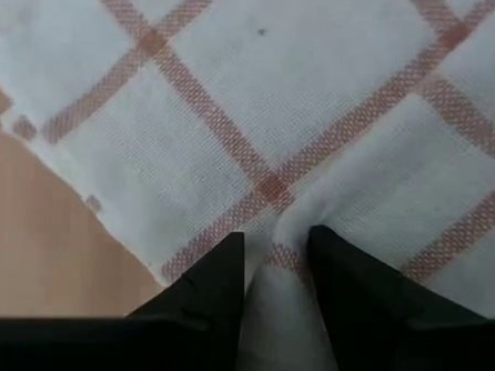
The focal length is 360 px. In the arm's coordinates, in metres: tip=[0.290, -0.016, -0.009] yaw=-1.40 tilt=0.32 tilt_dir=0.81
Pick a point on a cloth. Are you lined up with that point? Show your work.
Cloth: at (265, 110)
Where the gripper would land: (283, 251)
Gap right in the image ≈ -0.006 m
Gap up in the image ≈ 0.043 m
Image right, in the arm's axes = (cos(yaw), sin(yaw)) = (cos(-1.40), sin(-1.40)) = (0.170, -0.985)
Image up, in the arm's axes = (-sin(yaw), cos(yaw)) = (0.985, 0.170)
Move = gap right × image right + gap up × image up = -0.006 × (0.170, -0.985) + 0.043 × (0.985, 0.170) = (0.041, 0.013) m
Goal = tip + move = (0.290, -0.016) + (0.041, 0.013) = (0.331, -0.003) m
Distance to move = √(0.041² + 0.013²) = 0.043 m
Lined up (within 0.02 m)? 0.043 ≥ 0.02, so no
